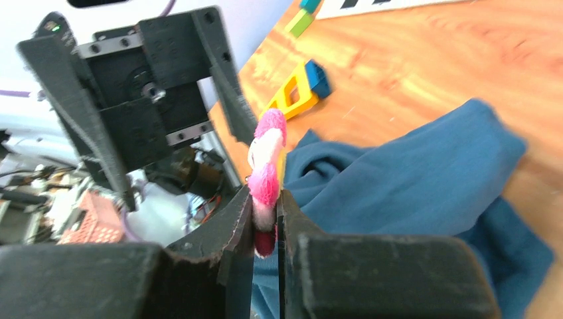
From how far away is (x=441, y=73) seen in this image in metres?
0.341

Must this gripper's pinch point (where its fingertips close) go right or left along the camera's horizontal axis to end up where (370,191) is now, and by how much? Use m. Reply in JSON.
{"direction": "right", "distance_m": 0.075}

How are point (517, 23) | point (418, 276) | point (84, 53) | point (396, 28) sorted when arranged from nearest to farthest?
point (418, 276)
point (84, 53)
point (517, 23)
point (396, 28)

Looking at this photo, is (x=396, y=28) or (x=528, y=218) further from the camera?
(x=396, y=28)

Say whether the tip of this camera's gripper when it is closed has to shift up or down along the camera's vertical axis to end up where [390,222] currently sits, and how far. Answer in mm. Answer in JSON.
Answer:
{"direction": "down", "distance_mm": 28}

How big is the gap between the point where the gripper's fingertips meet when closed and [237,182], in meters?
0.395

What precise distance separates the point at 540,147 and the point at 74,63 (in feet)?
1.221

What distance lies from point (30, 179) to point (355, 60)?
1.353 m

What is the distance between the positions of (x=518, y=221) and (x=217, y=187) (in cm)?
43.7

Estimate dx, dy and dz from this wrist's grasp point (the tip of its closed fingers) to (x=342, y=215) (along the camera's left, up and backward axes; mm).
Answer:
(-51, -23, -52)

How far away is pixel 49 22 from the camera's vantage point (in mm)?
236

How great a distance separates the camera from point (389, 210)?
20.3cm

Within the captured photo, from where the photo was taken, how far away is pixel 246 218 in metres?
0.103

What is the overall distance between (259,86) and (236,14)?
21.4 cm

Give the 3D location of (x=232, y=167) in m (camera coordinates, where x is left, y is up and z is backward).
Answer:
(0.091, -0.020, -0.566)

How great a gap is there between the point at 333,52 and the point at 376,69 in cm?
10.9

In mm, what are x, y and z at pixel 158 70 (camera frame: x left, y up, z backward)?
(91, 66, -213)

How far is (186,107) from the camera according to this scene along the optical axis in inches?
9.52

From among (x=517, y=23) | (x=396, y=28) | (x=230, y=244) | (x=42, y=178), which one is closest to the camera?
(x=230, y=244)

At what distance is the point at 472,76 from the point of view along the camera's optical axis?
313 millimetres

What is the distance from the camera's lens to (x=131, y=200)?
0.509 feet

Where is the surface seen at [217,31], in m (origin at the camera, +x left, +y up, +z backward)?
(0.046, 0.095, -0.214)

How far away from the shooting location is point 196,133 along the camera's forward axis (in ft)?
0.799

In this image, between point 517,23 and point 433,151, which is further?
point 517,23

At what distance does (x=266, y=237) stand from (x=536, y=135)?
276 millimetres

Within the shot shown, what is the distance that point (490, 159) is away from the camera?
8.05 inches

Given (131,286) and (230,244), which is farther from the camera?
(230,244)
